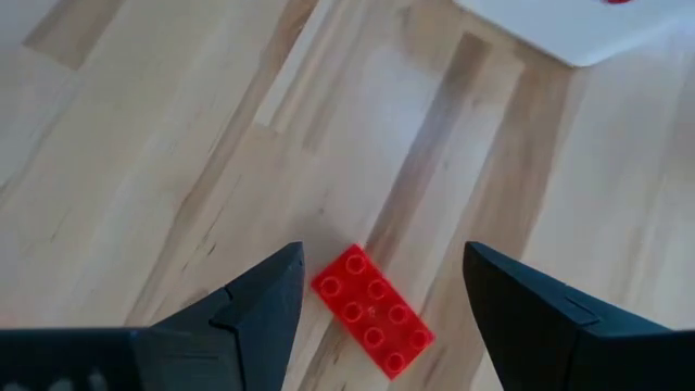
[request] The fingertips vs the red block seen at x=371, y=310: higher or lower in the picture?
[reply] Higher.
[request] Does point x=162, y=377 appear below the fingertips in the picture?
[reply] Yep.
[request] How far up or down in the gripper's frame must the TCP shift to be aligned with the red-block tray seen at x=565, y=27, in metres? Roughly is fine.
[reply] 0.08 up
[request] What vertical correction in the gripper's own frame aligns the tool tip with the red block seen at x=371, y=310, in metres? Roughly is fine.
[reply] 0.06 down
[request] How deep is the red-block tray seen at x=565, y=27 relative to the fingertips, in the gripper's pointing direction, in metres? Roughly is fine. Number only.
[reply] 0.12
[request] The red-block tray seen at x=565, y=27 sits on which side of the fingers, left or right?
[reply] right
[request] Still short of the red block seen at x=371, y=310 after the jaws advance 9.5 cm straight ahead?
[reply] Nope.
